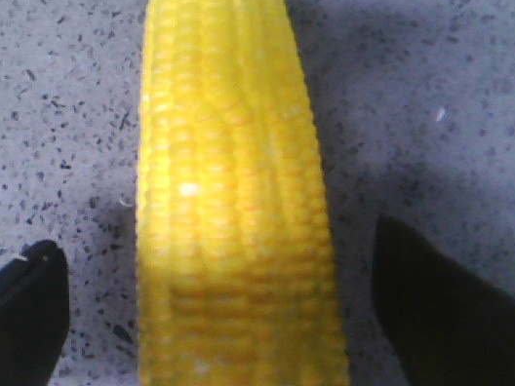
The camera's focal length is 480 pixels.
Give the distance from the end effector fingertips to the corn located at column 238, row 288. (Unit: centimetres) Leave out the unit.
1.9
